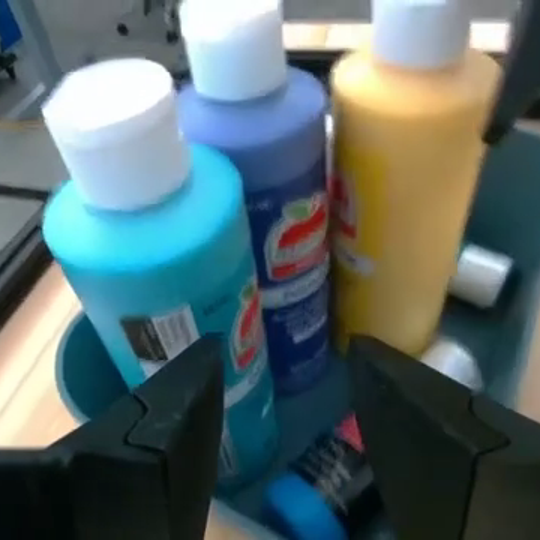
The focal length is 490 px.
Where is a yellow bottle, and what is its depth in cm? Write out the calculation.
Position in the image: (407, 197)
Opposite edges: (334, 157), (474, 187)
Apparent span = √((474 − 334)² + (187 − 157)²) = 143 px
Actual span ≈ 4.7 cm
Depth = focal length × actual span ÷ apparent span = 490 × 4.7 ÷ 143 = 16.1 cm
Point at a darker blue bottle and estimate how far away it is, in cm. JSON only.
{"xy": [279, 212], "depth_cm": 15.1}
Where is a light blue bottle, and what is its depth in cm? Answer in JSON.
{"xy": [159, 248], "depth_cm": 10.5}
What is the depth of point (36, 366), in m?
0.259
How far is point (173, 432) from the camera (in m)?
0.064
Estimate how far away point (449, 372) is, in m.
0.192
